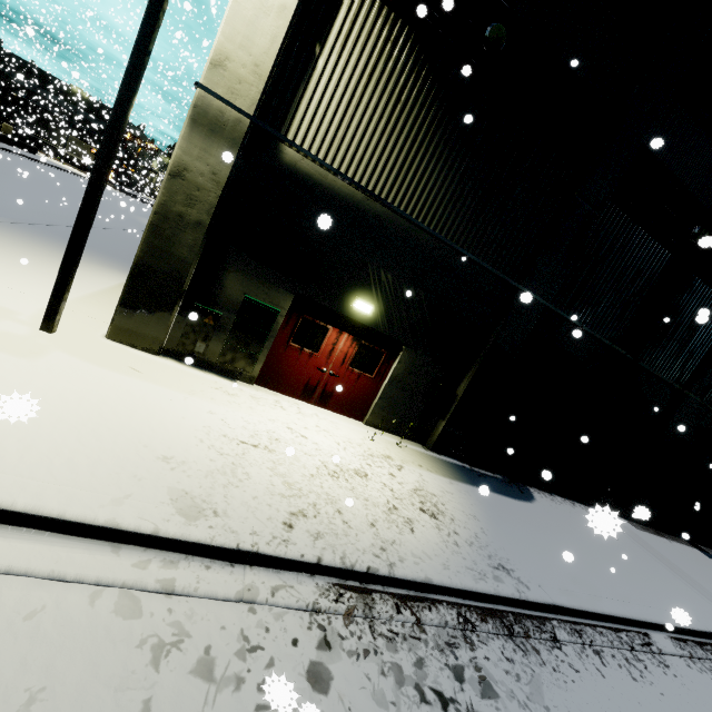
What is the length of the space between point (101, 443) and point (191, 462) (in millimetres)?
1054

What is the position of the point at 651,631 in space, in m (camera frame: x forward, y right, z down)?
(6.75, 5.60, 5.22)

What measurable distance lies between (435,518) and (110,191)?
58.5 m

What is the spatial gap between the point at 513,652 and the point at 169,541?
4575 mm

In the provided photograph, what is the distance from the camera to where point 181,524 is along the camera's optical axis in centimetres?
372

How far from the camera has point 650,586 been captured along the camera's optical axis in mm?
8242

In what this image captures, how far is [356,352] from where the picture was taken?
873cm

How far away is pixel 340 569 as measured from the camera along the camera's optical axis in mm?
4297

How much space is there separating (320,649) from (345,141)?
8.04 m

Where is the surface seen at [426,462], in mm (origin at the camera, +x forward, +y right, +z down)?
(8883, 1763, 2651)

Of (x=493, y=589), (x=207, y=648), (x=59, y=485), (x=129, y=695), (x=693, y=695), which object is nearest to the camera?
(x=129, y=695)

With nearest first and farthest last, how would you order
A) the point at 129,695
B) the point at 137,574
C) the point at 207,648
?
the point at 129,695
the point at 207,648
the point at 137,574

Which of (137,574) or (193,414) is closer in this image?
(137,574)

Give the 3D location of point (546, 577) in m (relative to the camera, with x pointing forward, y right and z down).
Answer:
(6.37, 3.41, 3.97)

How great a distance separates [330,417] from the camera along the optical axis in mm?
8617

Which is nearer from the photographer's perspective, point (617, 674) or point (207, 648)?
point (207, 648)

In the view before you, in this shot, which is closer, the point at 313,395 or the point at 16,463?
the point at 16,463

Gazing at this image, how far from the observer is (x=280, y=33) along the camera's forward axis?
243 inches

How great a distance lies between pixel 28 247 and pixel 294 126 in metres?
8.49

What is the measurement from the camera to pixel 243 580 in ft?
12.3

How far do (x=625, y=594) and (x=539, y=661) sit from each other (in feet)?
13.2

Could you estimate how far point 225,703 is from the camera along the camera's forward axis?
9.07ft

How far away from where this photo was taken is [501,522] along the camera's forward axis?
7645 mm
